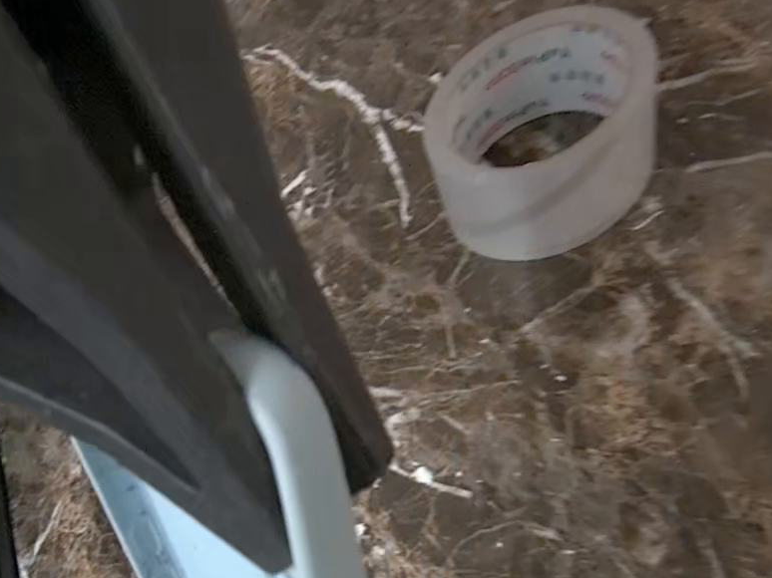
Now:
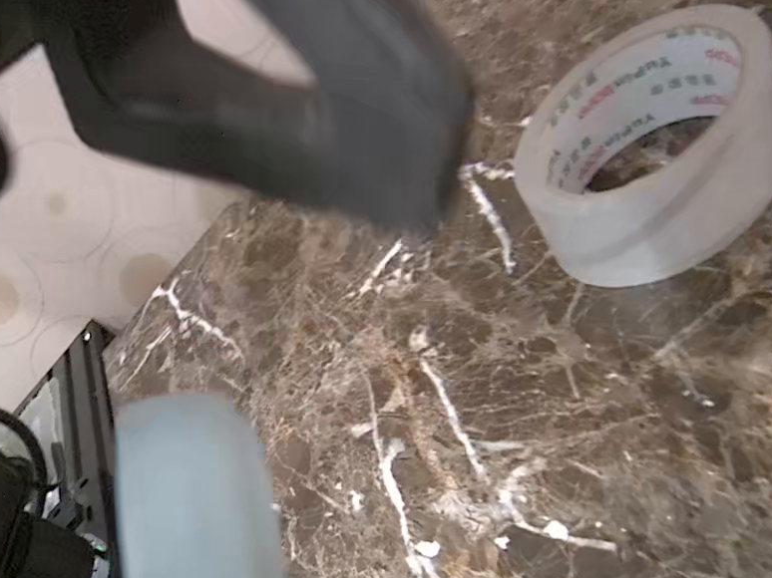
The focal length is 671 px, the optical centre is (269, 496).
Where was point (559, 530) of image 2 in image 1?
[424, 475]
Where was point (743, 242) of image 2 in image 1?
[606, 238]
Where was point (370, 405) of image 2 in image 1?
hidden
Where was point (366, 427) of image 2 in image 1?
hidden
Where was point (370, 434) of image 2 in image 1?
hidden
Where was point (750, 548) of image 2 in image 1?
[577, 507]
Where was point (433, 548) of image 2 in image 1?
hidden
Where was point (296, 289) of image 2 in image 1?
hidden
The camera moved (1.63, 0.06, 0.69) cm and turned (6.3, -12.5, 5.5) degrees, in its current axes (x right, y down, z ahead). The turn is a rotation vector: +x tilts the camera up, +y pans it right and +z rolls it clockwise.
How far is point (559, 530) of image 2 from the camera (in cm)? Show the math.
Same point in image 1: (424, 475)
Lens distortion: small
Without the rotation = (424, 475) rotated by (-6.3, 12.5, -5.5) degrees = (590, 527)
Shift in x = 590 − 559 = 31 px
Pixels from centre = 590 − 269 = 321 px
Depth = (focal length × move right − pixels from centre × move ahead) ÷ shift = (671 × 1.63 − 321 × 0.69) ÷ 31 = (1093.73 − 221.49) ÷ 31 = 872.24 ÷ 31 = 28.1 cm
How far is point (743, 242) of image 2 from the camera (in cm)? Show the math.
Same point in image 1: (606, 238)
Lens distortion: small, but non-square pixels can throw off triangulation
Estimated depth ≈ 27.0 cm
